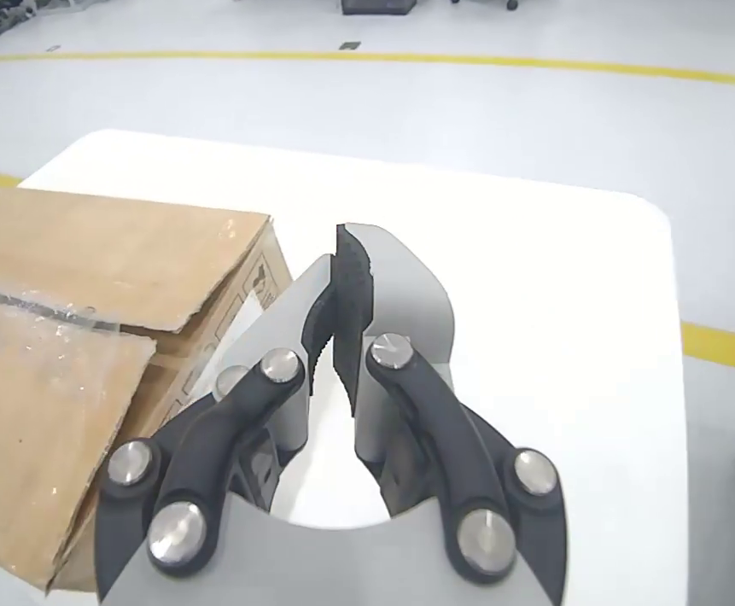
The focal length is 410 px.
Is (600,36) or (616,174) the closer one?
(616,174)

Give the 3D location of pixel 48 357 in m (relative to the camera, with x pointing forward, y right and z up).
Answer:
(0.234, -0.192, -0.034)

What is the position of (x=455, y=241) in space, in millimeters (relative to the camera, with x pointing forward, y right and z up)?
(482, 99, 69)

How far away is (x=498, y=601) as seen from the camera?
0.058 metres

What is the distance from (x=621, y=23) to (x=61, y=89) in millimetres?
3503

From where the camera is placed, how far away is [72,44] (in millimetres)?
2960

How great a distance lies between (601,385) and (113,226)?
0.430m

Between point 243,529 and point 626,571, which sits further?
point 626,571

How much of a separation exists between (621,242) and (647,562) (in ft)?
0.993

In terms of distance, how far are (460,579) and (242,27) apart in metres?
3.434

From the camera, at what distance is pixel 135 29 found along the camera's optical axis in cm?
298.1

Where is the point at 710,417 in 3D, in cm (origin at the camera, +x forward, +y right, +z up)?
(94.3, 76.3, -25.8)

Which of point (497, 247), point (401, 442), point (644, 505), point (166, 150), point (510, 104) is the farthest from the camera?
point (510, 104)

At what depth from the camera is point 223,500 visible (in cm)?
6.6

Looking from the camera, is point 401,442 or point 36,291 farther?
point 36,291

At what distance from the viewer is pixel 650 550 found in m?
0.297

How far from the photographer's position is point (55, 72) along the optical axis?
2.623 metres

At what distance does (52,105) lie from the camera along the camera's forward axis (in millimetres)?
2287

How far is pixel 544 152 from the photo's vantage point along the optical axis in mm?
1546

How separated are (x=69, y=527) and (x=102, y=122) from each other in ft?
8.417

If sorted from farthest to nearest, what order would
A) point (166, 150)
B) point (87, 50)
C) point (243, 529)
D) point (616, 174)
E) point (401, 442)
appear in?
point (87, 50) → point (616, 174) → point (166, 150) → point (401, 442) → point (243, 529)

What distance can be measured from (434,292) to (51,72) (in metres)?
3.831

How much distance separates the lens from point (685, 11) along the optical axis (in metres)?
2.171
